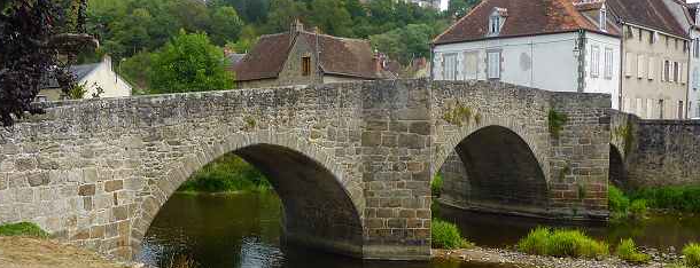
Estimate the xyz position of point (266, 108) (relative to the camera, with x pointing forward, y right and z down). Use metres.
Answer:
(12.16, -1.35, -0.42)

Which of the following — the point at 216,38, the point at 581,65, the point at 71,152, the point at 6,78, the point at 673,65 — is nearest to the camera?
the point at 6,78

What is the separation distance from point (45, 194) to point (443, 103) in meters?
9.35

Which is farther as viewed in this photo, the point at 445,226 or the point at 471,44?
the point at 471,44

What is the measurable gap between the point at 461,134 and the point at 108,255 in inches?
372

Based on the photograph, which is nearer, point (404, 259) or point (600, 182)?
point (404, 259)

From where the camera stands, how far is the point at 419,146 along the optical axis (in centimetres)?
1440

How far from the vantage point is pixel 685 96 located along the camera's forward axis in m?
32.6

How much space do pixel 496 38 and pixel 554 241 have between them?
12.1 metres

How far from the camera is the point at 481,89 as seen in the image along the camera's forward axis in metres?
17.5

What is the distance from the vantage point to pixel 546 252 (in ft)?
51.5

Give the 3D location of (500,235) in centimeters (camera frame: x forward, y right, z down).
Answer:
(1858, 375, 252)

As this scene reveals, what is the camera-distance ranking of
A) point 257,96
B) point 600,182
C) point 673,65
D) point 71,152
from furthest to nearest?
point 673,65 → point 600,182 → point 257,96 → point 71,152

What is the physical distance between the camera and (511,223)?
20418mm

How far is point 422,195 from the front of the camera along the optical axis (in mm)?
14531

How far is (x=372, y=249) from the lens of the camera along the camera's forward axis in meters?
14.5

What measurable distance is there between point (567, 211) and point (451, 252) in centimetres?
646

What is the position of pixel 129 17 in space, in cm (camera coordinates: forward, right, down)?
(5610, -1653, -871)

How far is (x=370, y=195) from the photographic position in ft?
47.2

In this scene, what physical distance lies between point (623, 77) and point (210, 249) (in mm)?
18040

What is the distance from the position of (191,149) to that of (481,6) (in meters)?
19.7

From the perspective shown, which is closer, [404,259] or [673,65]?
[404,259]

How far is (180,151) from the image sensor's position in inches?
426
